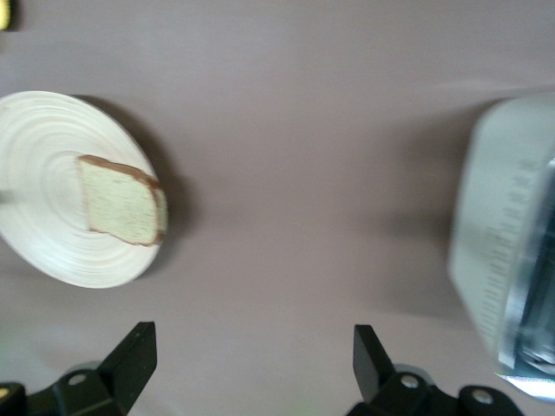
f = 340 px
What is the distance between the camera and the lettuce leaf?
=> can't see any lettuce leaf
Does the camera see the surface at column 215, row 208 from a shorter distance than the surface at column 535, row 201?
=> no
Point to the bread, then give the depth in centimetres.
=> column 122, row 212, 46.8 cm
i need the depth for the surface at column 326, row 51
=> 38.2 cm
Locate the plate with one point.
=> column 52, row 147
